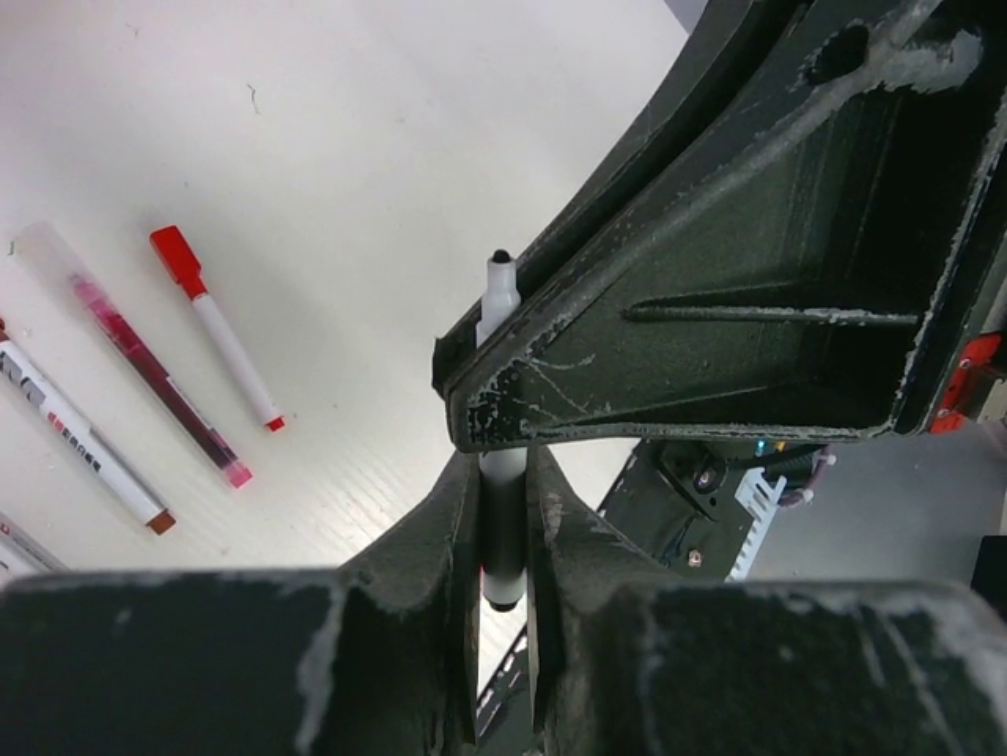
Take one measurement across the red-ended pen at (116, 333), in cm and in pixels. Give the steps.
Physical size ~ 14.3 cm
Endpoints: (25, 229), (245, 480)
Apparent size = sqrt((245 - 25)**2 + (480 - 229)**2) = 334 px
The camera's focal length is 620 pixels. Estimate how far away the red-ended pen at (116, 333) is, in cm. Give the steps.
Depth = focal length * physical size / apparent size = 620 * 14.3 / 334 = 26.5 cm
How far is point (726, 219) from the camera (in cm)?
9.7
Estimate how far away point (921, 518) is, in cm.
56.6
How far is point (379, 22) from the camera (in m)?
0.374
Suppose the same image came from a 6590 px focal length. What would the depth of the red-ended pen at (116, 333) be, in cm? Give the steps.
Depth = focal length * physical size / apparent size = 6590 * 14.3 / 334 = 282.1 cm
